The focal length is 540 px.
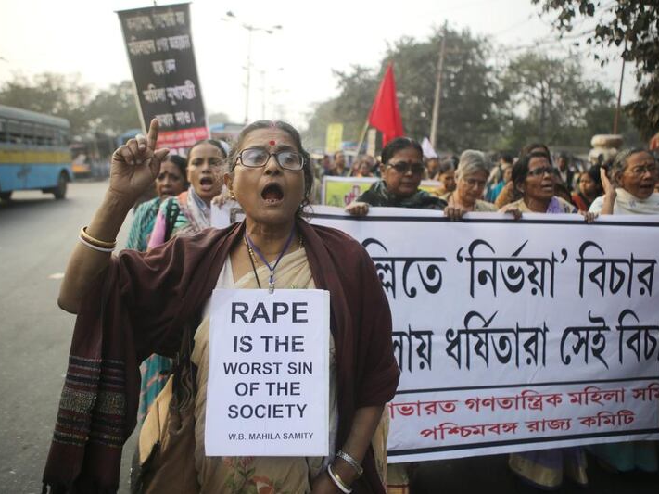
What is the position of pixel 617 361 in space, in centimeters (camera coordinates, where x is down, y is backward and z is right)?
(64, -299, 161)

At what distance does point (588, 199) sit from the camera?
20.1 ft

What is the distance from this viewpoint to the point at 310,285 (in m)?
1.64

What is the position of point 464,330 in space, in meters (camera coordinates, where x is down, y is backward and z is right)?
(0.44, -2.84, 0.71)

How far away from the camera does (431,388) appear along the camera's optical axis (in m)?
2.78

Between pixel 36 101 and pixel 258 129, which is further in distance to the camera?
pixel 36 101

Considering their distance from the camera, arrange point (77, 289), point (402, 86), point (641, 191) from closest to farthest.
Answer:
1. point (77, 289)
2. point (641, 191)
3. point (402, 86)

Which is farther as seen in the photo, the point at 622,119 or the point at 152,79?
the point at 622,119

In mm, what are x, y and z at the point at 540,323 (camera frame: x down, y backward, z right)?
(413, -2933, 1149)

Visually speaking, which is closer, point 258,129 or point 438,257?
point 258,129

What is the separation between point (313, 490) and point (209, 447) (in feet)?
1.11

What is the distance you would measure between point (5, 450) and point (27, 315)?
3.00 meters

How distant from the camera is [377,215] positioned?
2827 millimetres

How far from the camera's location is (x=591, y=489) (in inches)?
120

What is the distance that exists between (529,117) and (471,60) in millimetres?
9155

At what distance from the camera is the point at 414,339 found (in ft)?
9.16

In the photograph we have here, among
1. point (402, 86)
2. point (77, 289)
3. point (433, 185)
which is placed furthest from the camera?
point (402, 86)

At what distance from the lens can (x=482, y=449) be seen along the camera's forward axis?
276cm

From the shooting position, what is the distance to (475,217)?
2.94 meters

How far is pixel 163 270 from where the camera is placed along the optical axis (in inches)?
62.3

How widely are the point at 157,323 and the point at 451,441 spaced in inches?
69.8

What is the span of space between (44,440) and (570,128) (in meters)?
46.1

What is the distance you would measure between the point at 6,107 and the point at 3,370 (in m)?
14.3
